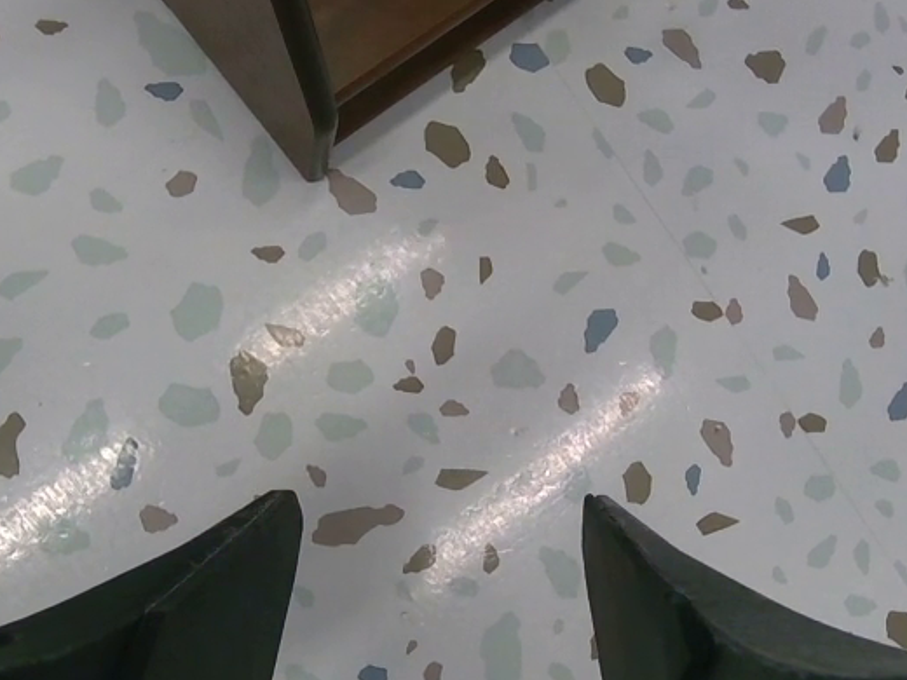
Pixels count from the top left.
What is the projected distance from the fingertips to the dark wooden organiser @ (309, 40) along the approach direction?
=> 9.6 centimeters
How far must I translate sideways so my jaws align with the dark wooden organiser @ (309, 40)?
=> Left: 3.3 centimeters
